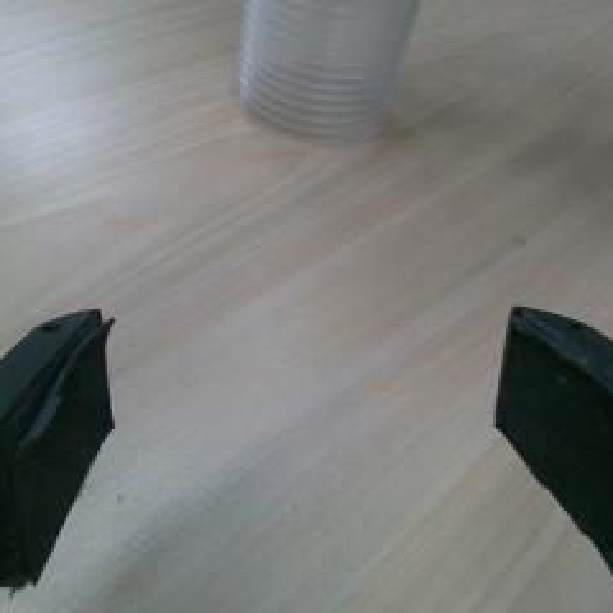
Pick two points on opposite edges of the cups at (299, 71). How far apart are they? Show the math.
Actual size ~ 6.6 cm
Edges: (238, 71), (394, 71)
Apparent size = 394 - 238 = 156 px
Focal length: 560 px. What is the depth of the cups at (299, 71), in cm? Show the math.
Depth = focal length * actual size / apparent size = 560 * 6.6 / 156 = 23.7 cm
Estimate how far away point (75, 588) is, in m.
0.13
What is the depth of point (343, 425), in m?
0.16
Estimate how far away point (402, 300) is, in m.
0.19
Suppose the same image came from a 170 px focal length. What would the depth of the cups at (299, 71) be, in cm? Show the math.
Depth = focal length * actual size / apparent size = 170 * 6.6 / 156 = 7.2 cm
